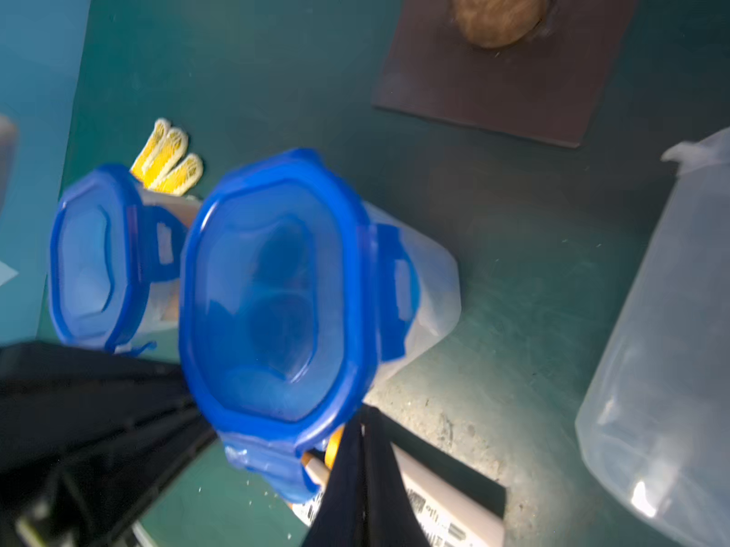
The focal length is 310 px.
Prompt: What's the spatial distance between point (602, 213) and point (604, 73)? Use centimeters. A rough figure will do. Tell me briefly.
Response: The actual distance between point (602, 213) and point (604, 73) is close to 8 cm.

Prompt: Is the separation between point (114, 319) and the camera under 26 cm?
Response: Yep.

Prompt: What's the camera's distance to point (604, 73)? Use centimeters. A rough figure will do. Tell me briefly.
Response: In this image, the depth of point (604, 73) is roughly 18 cm.

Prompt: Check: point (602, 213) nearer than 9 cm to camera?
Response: Nope.

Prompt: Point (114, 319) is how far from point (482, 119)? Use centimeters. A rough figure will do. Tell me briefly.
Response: In the real scene, point (482, 119) and point (114, 319) are separated by 23 cm, point to point.

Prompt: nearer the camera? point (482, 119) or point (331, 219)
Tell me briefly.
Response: In the depth comparison of point (482, 119) and point (331, 219), the closer one is point (331, 219).

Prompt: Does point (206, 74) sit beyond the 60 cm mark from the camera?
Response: Nope.

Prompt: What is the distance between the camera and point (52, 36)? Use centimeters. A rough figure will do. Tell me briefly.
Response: In this image, the depth of point (52, 36) is roughly 43 cm.

